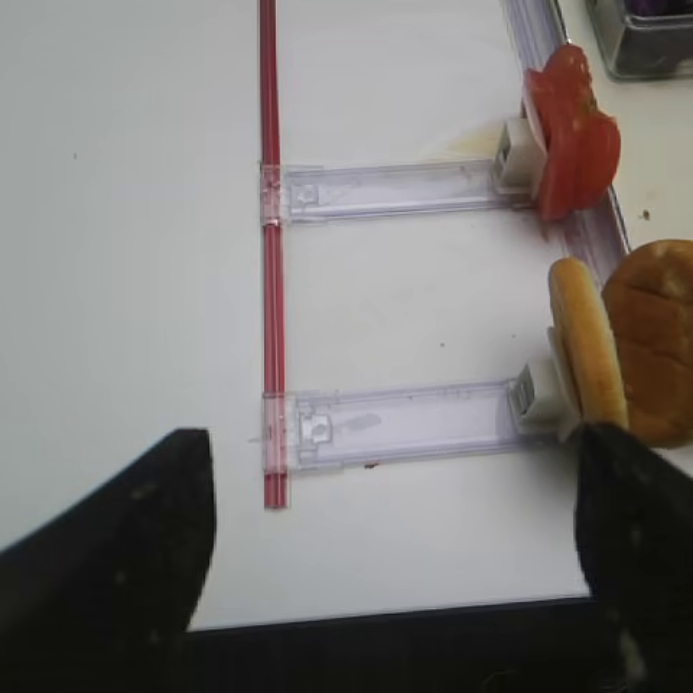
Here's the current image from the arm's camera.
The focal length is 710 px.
Input: The bun halves at pixel column 664, row 340, left or right of the fingertips, and how much in millimetres?
Output: right 113
Input: Suppose you drive the end effector forward by 66 mm. Would you still come up short of the bun halves at pixel column 664, row 340?
Output: yes
